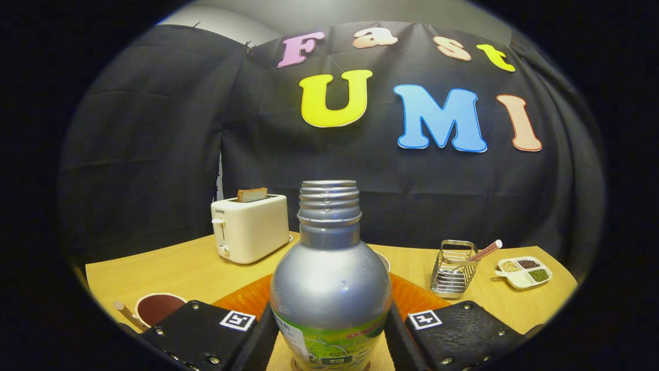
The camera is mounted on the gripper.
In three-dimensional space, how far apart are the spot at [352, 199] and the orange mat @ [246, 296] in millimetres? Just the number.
93
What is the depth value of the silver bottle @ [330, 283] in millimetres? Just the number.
71
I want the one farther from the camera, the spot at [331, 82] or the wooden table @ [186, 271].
spot at [331, 82]
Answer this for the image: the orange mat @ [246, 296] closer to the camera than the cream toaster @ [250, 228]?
Yes
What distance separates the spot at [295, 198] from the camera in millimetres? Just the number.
751
